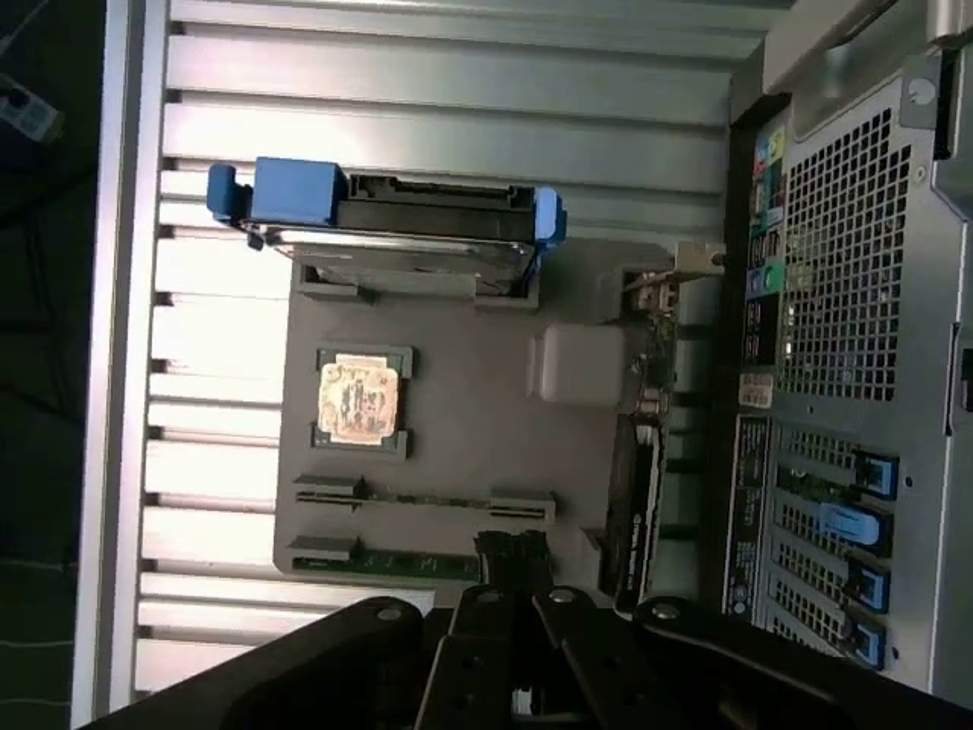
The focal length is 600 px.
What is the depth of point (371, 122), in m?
0.351
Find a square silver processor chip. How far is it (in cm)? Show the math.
Location: (359, 384)
Opposite edges: (355, 444), (361, 356)
Apparent span = √((361 - 355)² + (444 - 356)²) = 88 px
Physical span ≈ 4.9 cm
Depth = focal length × physical span / apparent span = 600 × 4.9 / 88 = 33.4 cm
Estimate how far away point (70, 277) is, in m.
1.170
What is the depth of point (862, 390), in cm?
22.9
